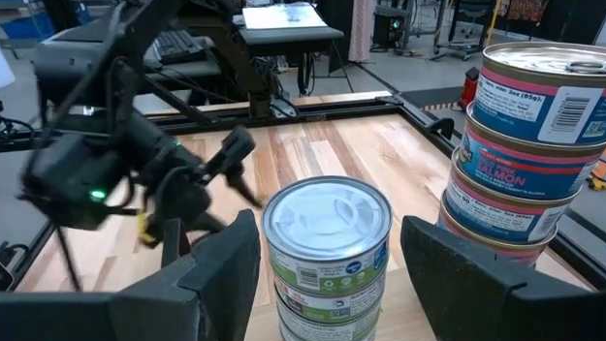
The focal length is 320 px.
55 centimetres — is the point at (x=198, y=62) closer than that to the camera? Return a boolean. False
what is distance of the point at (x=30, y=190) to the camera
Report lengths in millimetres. That's 246 millimetres.
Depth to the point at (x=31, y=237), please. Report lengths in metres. I'd say 0.473 metres.
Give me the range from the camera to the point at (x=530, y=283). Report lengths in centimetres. Close to 6.0 centimetres.
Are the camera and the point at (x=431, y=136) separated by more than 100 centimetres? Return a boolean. False
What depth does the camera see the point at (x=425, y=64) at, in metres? 4.254 metres or so.
